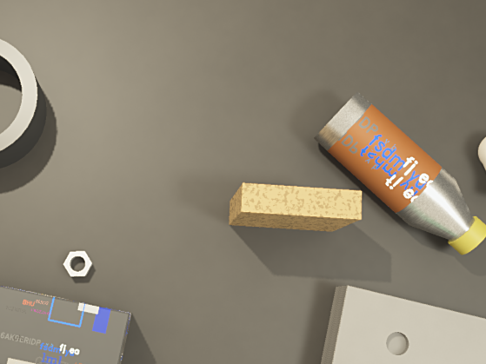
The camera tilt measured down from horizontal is 77°.
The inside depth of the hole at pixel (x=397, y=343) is 0.6 cm.
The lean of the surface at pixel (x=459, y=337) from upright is 90°.
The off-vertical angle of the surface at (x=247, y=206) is 90°.
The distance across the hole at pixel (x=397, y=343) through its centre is 1.8 cm.
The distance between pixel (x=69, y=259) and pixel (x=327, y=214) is 20.4 cm.
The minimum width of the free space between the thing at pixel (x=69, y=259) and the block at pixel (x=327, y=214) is 11.6 cm.
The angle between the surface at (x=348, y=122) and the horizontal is 17°.
